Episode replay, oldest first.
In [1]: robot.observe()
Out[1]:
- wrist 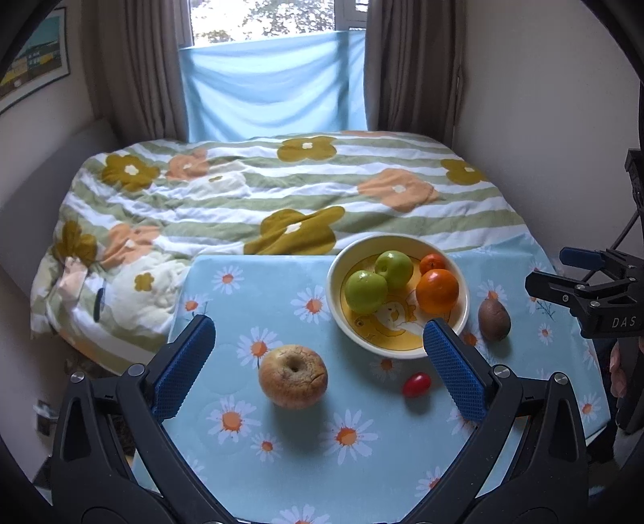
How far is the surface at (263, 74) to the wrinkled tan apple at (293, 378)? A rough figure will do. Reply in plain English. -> Roughly 60 inches in a straight line.
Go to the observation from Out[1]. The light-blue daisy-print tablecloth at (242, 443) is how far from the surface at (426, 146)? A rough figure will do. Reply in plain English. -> Straight line: 53 inches.
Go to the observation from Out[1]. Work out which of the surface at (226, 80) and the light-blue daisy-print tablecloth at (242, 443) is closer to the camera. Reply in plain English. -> The light-blue daisy-print tablecloth at (242, 443) sits closer.
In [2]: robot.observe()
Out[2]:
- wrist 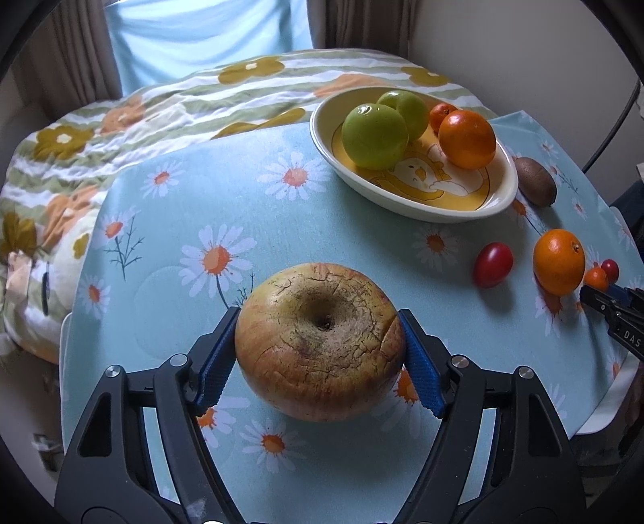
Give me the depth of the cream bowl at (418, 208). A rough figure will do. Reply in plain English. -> Depth: 6 inches.
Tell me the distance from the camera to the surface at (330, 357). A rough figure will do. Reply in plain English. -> Its depth is about 3 inches.
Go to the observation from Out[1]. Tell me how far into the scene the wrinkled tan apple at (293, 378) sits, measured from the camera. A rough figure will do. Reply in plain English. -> Roughly 8 inches.
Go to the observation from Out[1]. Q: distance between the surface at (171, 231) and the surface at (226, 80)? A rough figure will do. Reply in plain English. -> Roughly 40 inches.
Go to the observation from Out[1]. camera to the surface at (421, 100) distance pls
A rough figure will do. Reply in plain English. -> About 47 inches.
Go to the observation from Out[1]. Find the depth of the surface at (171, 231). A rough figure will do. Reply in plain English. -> About 30 inches from the camera.
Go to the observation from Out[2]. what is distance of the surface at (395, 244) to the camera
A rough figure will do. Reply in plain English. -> Looks like 7 inches.
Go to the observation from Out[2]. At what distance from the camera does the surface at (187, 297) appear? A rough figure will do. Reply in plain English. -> Close to 6 inches.
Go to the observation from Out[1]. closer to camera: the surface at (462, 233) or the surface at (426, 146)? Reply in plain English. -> It's the surface at (462, 233).
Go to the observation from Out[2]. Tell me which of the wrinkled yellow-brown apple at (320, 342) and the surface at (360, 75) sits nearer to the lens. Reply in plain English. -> The nearer one is the wrinkled yellow-brown apple at (320, 342).
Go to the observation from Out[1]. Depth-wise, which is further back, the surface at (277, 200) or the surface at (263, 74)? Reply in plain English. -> Looks like the surface at (263, 74).
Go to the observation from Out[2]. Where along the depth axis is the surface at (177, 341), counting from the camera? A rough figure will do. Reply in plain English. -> The camera is 5 inches from the surface at (177, 341).
